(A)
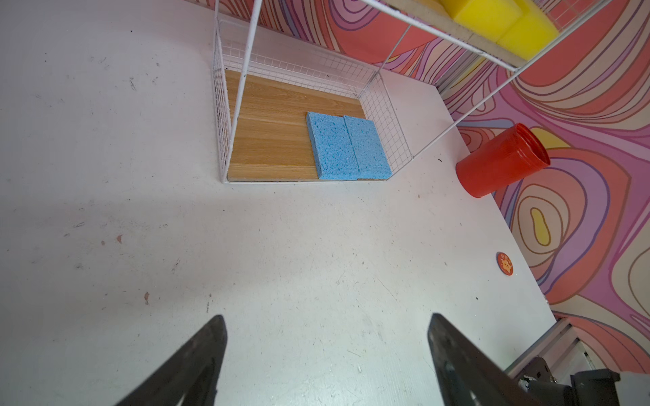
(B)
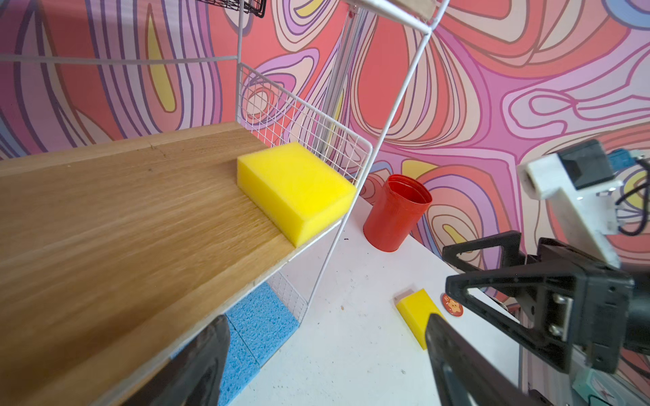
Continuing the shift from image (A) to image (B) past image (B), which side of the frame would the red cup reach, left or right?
left
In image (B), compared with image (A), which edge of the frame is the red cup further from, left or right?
right
